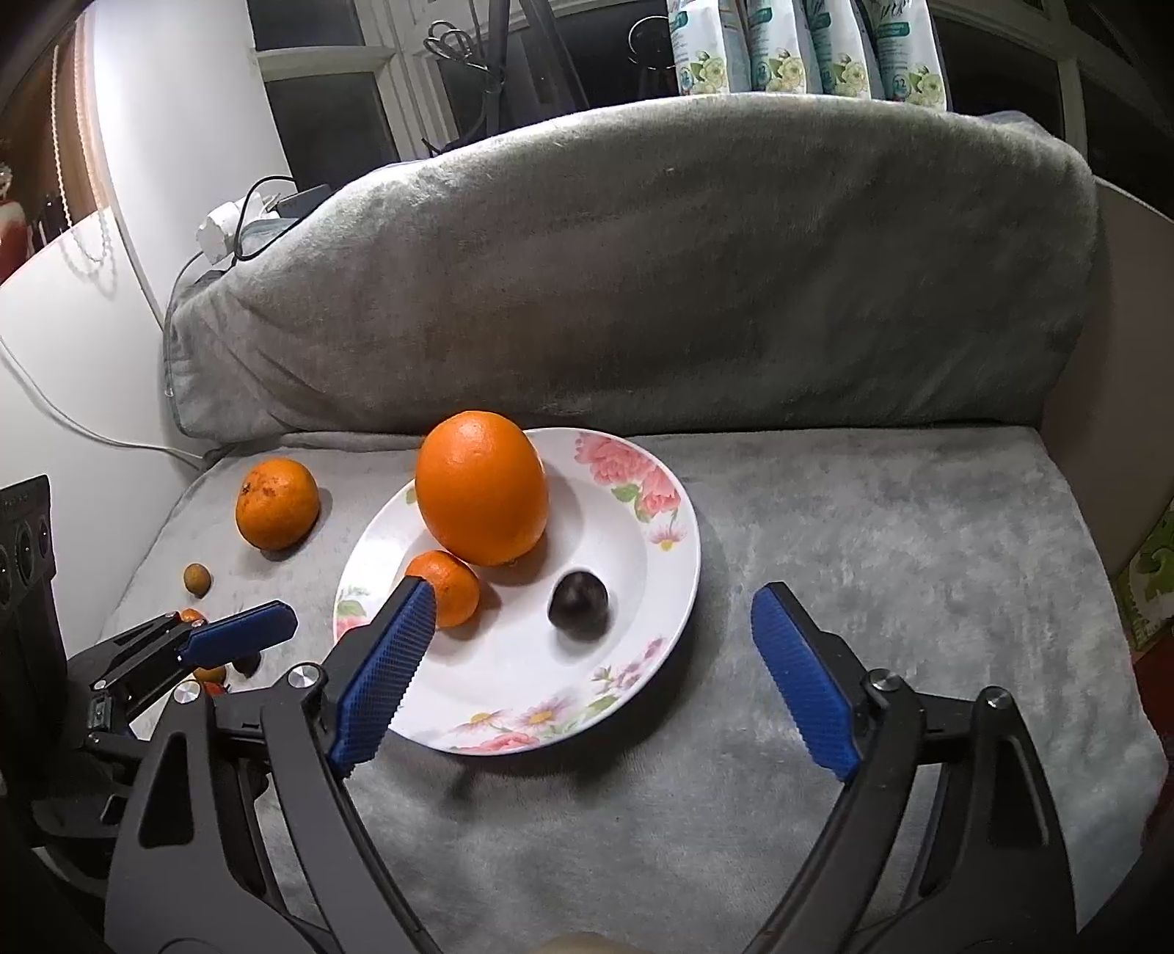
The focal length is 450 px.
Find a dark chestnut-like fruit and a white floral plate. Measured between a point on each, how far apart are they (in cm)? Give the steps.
Dark chestnut-like fruit: at (578, 600), depth ~ 17.8 cm
White floral plate: at (514, 683), depth ~ 17.1 cm
Offset across the image ~ 4.5 cm
Depth offset = 17.8 - 17.1 = 0.7 cm
Straight-line distance = sqrt(offset across the image**2 + depth offset**2) = sqrt(4.5**2 + 0.7**2) = 4.6 cm
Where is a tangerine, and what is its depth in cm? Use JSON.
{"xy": [277, 503], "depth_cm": 26.0}
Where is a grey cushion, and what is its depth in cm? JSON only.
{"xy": [646, 272], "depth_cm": 21.4}
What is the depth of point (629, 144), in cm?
17.4
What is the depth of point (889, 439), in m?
0.226
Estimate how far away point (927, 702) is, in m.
0.062
